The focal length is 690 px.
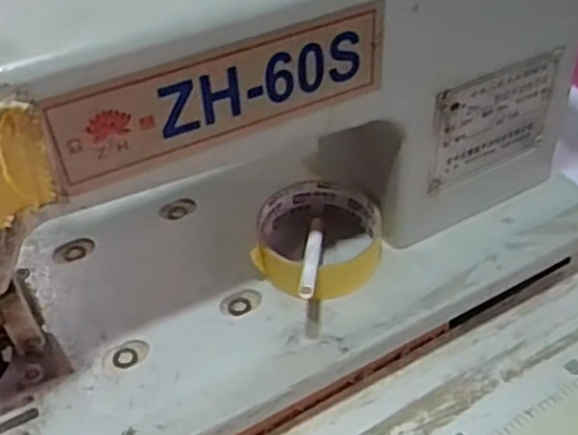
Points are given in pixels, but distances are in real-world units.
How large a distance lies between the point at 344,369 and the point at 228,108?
172 mm

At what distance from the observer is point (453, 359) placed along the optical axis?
0.463 meters

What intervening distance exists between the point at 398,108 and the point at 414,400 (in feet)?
0.620

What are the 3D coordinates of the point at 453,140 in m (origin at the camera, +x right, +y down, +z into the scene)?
(0.102, -0.048, 0.425)

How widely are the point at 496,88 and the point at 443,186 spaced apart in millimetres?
70

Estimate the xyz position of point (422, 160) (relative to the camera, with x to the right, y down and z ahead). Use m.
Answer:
(0.082, -0.035, 0.423)

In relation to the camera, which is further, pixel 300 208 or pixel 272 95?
pixel 300 208

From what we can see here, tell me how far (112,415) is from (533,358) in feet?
0.896

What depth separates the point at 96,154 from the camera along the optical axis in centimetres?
30.7

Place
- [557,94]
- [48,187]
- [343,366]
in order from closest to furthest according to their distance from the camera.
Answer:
1. [48,187]
2. [343,366]
3. [557,94]

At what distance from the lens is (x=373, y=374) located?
454 mm

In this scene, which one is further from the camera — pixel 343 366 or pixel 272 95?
pixel 343 366

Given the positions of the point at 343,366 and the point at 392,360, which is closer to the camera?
the point at 343,366

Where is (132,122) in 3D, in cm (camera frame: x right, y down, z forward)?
(-6.9, -4.2, 30.7)

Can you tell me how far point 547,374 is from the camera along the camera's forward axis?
45.0 centimetres

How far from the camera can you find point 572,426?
1.386 ft

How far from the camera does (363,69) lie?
35.5 cm

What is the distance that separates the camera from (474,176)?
454mm

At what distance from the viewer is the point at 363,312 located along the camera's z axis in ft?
1.391

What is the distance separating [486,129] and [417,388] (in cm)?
17.3

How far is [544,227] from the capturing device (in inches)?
18.49

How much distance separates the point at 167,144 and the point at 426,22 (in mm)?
148

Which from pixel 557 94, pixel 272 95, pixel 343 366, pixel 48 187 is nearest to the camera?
pixel 48 187
